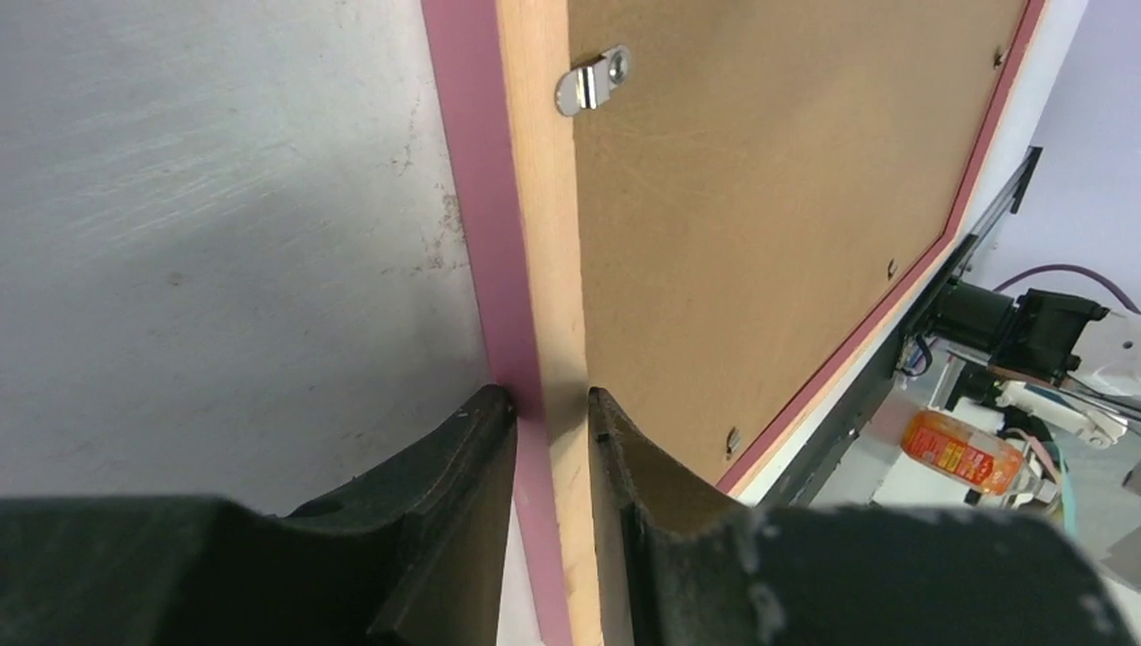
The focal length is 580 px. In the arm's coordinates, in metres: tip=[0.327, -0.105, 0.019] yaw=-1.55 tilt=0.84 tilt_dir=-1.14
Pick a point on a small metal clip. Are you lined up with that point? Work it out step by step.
Small metal clip: pixel (588, 84)
Going straight down, the gripper lands at: (547, 396)
Error right in the picture ~ 0.014 m
Error up in the picture ~ 0.074 m
Picture right, in the arm's axes = (cos(yaw), sin(yaw)) = (cos(-1.55), sin(-1.55)) = (0.021, -1.000)
Picture up, in the arm's axes = (-sin(yaw), cos(yaw)) = (1.000, 0.021)
Move = error right * picture right + error up * picture up = 0.014 * (0.021, -1.000) + 0.074 * (1.000, 0.021) = (0.074, -0.012) m
Target = tip + move = (0.327, -0.105) + (0.074, -0.012) = (0.401, -0.117) m
Distance to move = sqrt(0.074**2 + (-0.012)**2) = 0.075 m
Lined up (within 0.02 m)? 0.075 >= 0.02, so no
